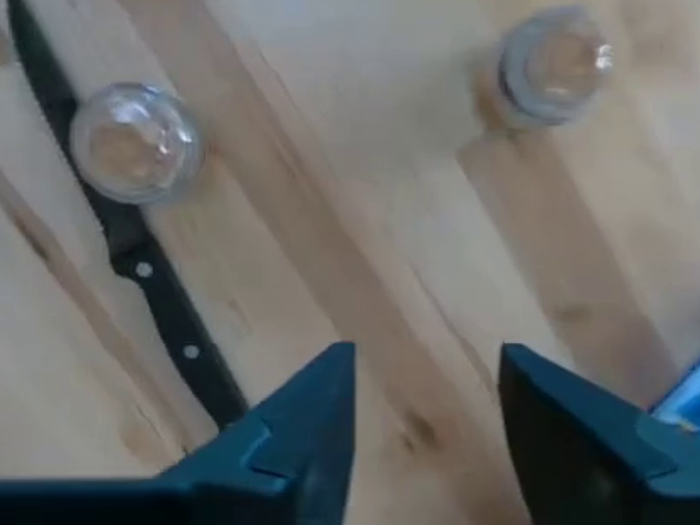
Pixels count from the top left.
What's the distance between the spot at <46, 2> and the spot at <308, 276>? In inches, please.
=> ~5.9 inches
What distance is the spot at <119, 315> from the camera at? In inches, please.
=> Its depth is about 9.5 inches.
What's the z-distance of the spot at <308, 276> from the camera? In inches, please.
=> Depth: 9.7 inches.
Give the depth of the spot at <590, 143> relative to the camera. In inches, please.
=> 9.8 inches or so.
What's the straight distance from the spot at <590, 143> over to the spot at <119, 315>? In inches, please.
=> It's about 8.9 inches.
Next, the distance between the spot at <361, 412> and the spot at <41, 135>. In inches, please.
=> Best guess: 7.1 inches.
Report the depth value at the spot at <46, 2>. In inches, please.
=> Somewhere near 8.8 inches.
